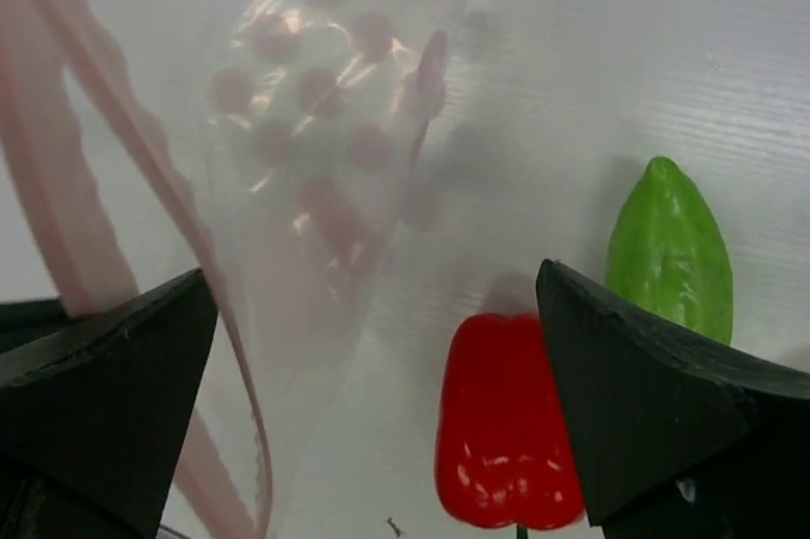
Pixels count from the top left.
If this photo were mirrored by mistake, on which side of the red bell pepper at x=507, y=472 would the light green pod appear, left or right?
left
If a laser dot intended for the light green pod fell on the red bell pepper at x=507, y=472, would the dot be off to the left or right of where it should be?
left
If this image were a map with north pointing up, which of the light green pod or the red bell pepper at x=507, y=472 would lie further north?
the light green pod
